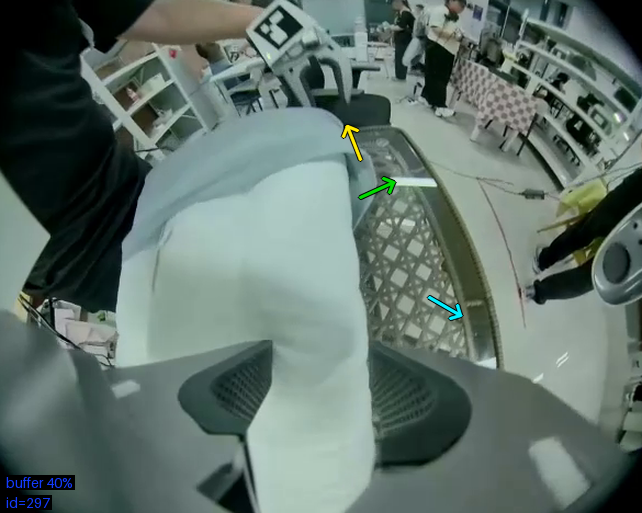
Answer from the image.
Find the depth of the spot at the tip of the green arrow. It's about 31 cm away.
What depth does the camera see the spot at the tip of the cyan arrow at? I'd estimate 20 cm.
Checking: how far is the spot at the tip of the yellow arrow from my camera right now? Its depth is about 68 cm.
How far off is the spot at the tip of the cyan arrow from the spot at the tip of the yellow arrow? ~87 cm
